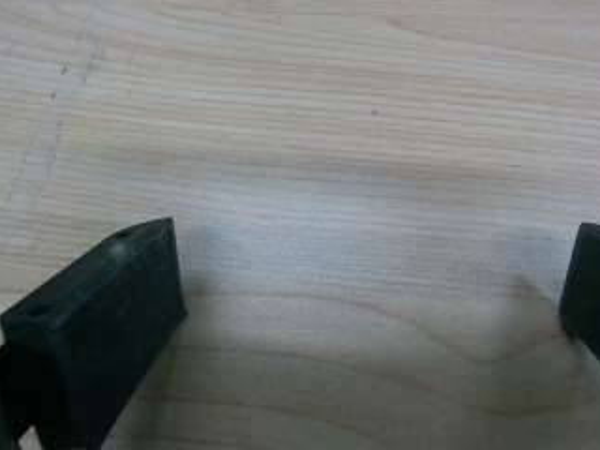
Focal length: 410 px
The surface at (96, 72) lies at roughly 5.3 inches from the camera.
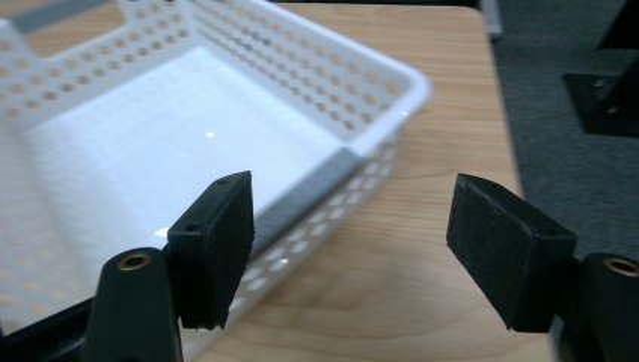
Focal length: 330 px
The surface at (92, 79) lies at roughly 12.2 inches from the camera.
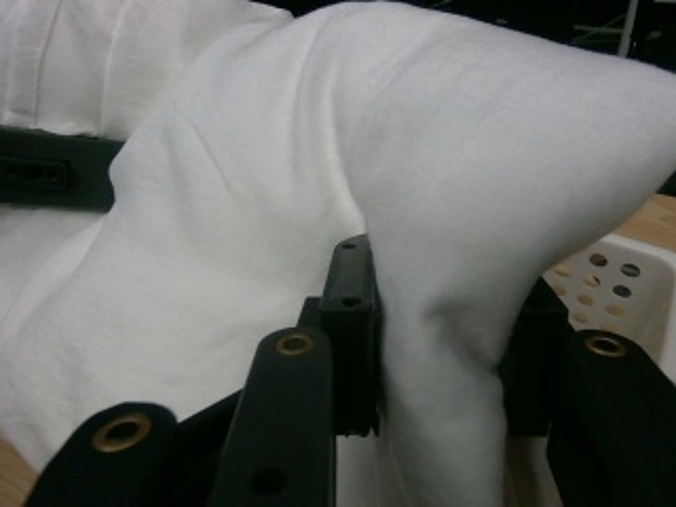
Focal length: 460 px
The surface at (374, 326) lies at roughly 3.0 inches from the camera.
